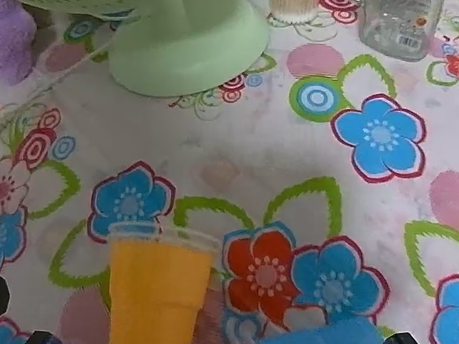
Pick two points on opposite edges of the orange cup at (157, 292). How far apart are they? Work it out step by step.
True size ≈ 5.9 cm
Opposite edges: (109, 285), (202, 300)
Size in the image = √((202 - 109)² + (300 - 285)²) = 94 px
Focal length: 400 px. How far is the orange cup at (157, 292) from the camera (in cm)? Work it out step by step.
Depth = focal length × true size / size in the image = 400 × 5.9 / 94 = 25.1 cm
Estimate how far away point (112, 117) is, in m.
0.372
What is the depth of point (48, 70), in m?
0.425
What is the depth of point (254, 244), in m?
0.296
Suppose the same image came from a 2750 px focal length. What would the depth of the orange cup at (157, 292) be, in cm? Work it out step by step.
Depth = focal length × true size / size in the image = 2750 × 5.9 / 94 = 172.6 cm
